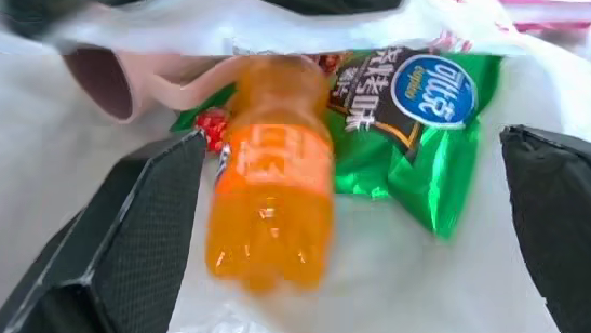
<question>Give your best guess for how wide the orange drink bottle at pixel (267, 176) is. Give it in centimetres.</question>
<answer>Around 4.8 centimetres</answer>
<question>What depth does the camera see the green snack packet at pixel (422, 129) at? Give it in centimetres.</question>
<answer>Around 20.1 centimetres</answer>
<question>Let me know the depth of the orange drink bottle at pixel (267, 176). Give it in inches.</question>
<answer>Around 6.8 inches</answer>
